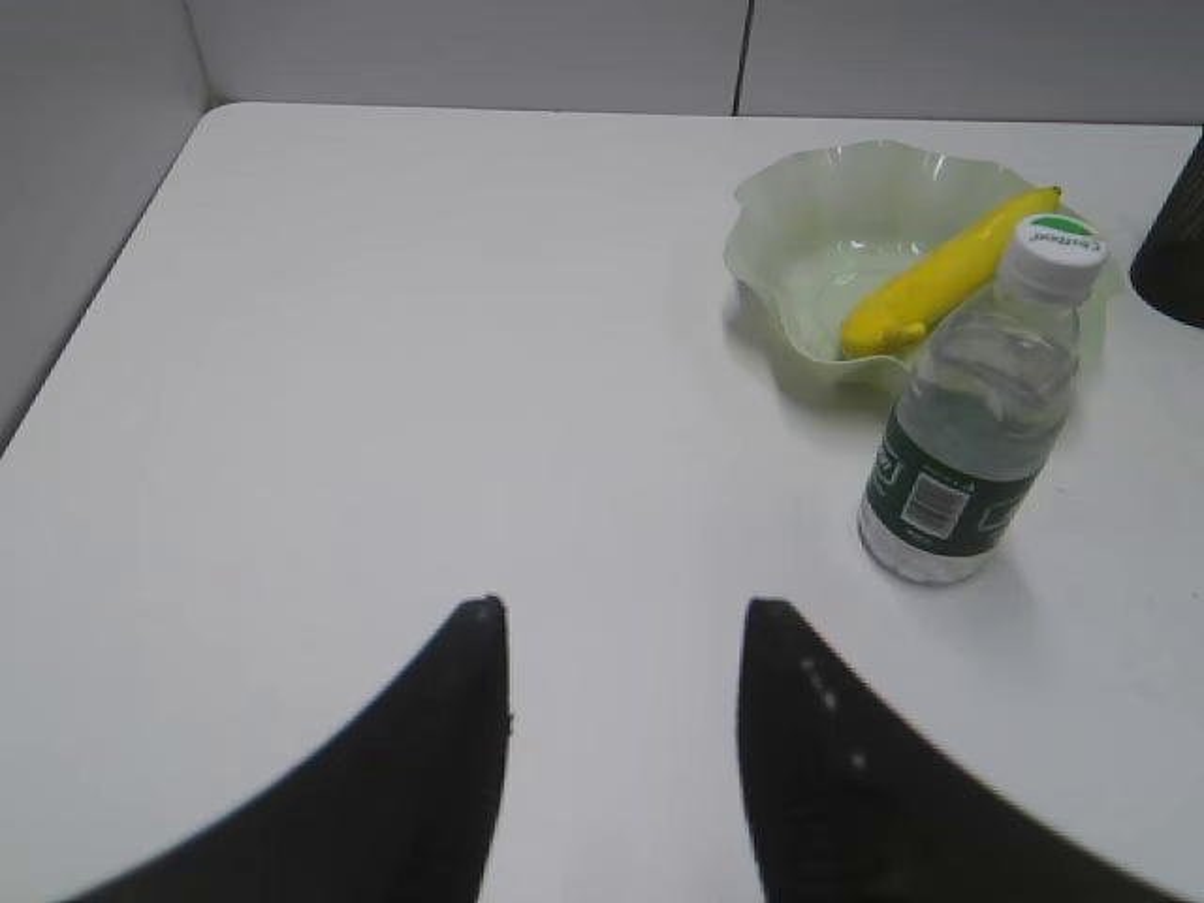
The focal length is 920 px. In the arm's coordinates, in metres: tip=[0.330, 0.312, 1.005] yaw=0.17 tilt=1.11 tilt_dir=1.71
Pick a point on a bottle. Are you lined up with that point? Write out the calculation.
Bottle: at (969, 433)
Spot straight below the gripper: below the picture
Offset right in the picture: about 0.143 m
Offset up in the picture: about 0.177 m
Picture right, in the arm's axes = (cos(yaw), sin(yaw)) = (cos(0.17), sin(0.17)) = (0.986, 0.169)
Picture up, in the arm's axes = (-sin(yaw), cos(yaw)) = (-0.169, 0.986)
Move = offset right * picture right + offset up * picture up = 0.143 * (0.986, 0.169) + 0.177 * (-0.169, 0.986) = (0.111, 0.199) m
New position = tip + move = (0.330, 0.312) + (0.111, 0.199) = (0.441, 0.511) m
Distance to move = sqrt(0.111^2 + 0.199^2) = 0.228 m
Lined up (within 0.02 m)? 0.228 >= 0.02, so no
